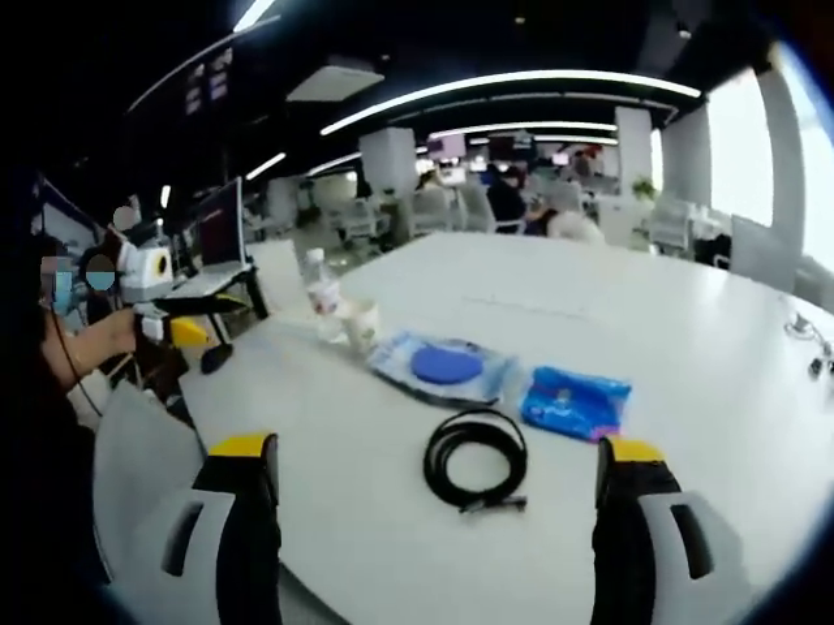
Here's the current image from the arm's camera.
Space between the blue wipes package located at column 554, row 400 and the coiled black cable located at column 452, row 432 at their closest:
1.9 cm
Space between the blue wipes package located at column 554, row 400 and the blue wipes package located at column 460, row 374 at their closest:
2.6 cm
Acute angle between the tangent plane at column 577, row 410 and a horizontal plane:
11 degrees
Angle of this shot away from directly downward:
62 degrees
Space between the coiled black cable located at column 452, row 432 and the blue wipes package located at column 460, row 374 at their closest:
1.0 cm
